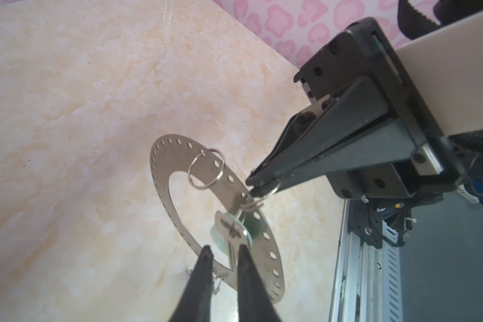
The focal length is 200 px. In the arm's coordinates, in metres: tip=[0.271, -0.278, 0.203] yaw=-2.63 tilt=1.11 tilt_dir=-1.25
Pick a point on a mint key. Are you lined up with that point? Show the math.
Mint key: pixel (217, 241)
Going straight down, the gripper lands at: (166, 277)
Offset right in the picture ≈ 0.009 m
Offset up in the picture ≈ 0.011 m
Picture right, in the arm's axes = (cos(yaw), sin(yaw)) = (cos(-2.63), sin(-2.63)) = (-0.872, -0.490)
Picture up, in the arm's axes = (-sin(yaw), cos(yaw)) = (0.490, -0.872)
Move = offset right × picture right + offset up × picture up = 0.009 × (-0.872, -0.490) + 0.011 × (0.490, -0.872) = (-0.002, -0.014) m
Target = tip + move = (0.271, -0.278) + (-0.002, -0.014) = (0.269, -0.292) m
Length of the move = √((-0.002)² + (-0.014)²) = 0.014 m
Lined up (within 0.02 m)? 0.014 < 0.02, so yes
